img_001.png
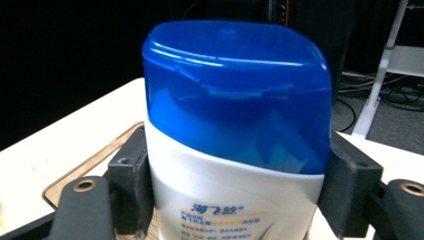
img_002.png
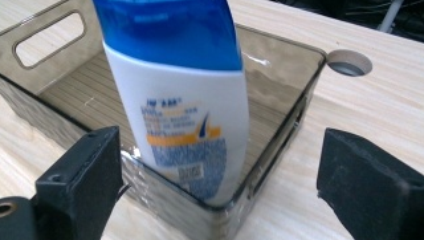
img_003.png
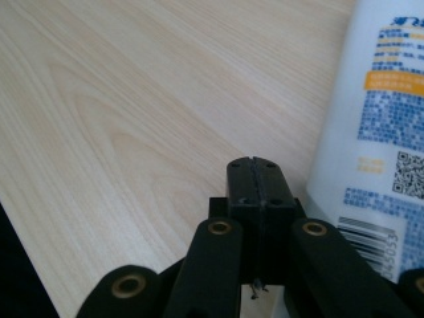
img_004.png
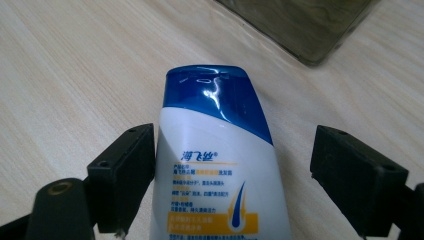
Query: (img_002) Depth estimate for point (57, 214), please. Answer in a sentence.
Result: The camera's distance to point (57, 214) comes out to 6.1cm.
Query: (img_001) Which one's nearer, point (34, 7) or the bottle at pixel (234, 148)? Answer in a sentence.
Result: Between point (34, 7) and the bottle at pixel (234, 148), the lens is nearest to the bottle at pixel (234, 148).
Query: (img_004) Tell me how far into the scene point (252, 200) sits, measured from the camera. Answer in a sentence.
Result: Point (252, 200) sits 8.5cm from the camera.
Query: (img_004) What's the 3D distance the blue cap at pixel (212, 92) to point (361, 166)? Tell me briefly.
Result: Straight-line distance, the blue cap at pixel (212, 92) to point (361, 166): 6.0cm.
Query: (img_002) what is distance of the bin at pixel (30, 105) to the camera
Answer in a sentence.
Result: The camera is separated from the bin at pixel (30, 105) by 21.2cm.
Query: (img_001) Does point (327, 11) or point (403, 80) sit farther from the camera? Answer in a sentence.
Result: As for point (327, 11) and point (403, 80), the farther away is point (403, 80).
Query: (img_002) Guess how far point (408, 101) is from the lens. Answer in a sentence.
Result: The photo places point (408, 101) at a depth of 29.4cm.
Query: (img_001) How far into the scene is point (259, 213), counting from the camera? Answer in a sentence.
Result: From the lens, point (259, 213) is about 7.1cm away.
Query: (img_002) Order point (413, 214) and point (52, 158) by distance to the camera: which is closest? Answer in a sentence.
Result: Of point (52, 158) and point (413, 214), the one nearer the lens is point (413, 214).
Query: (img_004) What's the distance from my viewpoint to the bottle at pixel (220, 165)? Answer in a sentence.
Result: The camera sees the bottle at pixel (220, 165) at a depth of 8.6cm.
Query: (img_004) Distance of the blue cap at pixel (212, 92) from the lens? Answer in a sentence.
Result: The camera is separated from the blue cap at pixel (212, 92) by 9.5cm.
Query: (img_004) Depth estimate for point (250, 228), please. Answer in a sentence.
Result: Looking through the camera, point (250, 228) is about 8.2cm away.
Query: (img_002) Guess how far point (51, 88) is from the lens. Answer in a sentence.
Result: The camera depth at point (51, 88) is 30.8cm.
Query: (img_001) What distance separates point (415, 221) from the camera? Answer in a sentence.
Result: The range from the camera to point (415, 221) is 5.4cm.
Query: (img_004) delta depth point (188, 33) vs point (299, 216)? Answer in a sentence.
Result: The depth gap between point (299, 216) and the farther point (188, 33) is 3.3cm.
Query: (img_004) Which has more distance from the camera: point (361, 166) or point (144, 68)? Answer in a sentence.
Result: Given point (144, 68) and point (361, 166), the farther one from the lens is point (144, 68).
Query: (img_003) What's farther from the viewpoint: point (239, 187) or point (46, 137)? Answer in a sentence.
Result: When point (239, 187) and point (46, 137) are compared by camera distance, the farther is point (46, 137).
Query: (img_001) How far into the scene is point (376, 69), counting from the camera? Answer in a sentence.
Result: The camera is separated from point (376, 69) by 168.8cm.
